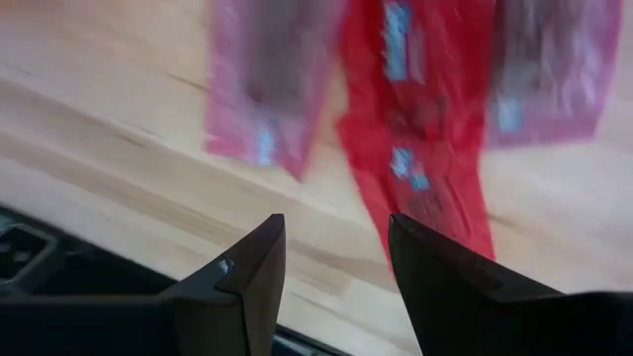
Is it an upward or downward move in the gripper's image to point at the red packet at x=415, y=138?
up

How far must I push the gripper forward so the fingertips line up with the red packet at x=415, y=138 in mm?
36

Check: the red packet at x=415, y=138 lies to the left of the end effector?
no

